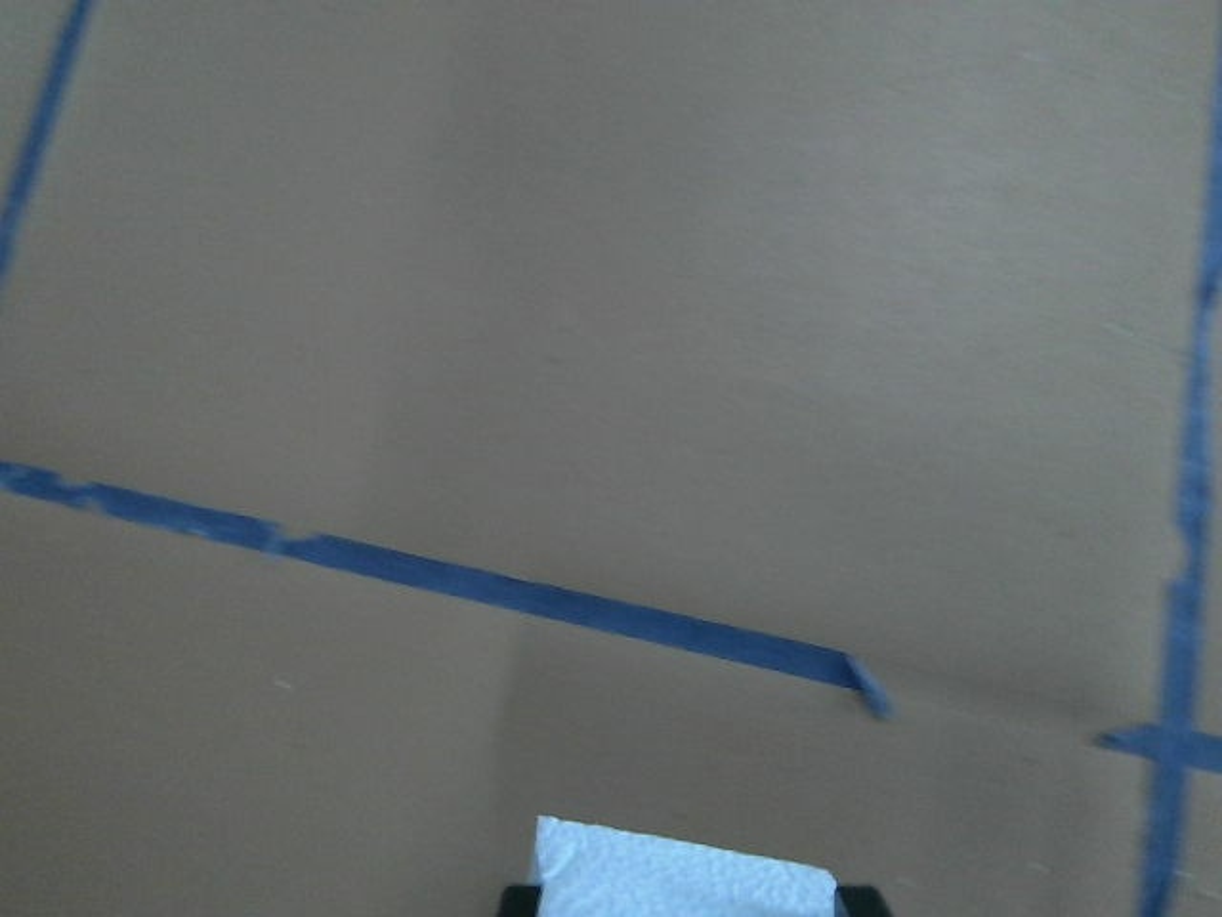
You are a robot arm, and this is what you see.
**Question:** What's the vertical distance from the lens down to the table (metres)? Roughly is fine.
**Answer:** Approximately 0.27 m.

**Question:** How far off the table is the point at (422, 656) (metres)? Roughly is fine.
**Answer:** Approximately 0.00 m.

